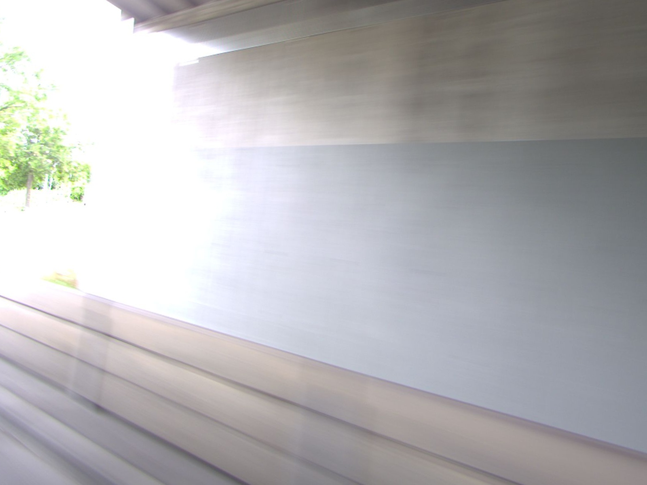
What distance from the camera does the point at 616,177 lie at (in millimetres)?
3413

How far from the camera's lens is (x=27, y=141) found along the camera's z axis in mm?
29612

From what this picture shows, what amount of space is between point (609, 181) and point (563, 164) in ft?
1.27

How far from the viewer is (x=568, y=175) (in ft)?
11.8

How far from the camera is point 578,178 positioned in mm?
3542

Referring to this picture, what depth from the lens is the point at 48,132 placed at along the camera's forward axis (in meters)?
28.9

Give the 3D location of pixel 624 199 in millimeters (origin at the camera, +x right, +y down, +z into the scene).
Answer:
(2586, -353, 3373)

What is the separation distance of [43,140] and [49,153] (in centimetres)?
475

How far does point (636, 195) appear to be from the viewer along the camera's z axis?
10.9 feet

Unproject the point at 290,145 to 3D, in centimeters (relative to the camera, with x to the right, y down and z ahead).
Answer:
(-43, -121, 525)

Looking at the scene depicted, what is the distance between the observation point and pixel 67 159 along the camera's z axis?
30478 mm

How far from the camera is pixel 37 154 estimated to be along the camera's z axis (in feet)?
93.5

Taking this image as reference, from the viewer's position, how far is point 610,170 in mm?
3444

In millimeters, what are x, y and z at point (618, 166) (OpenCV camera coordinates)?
(2555, -633, 3409)
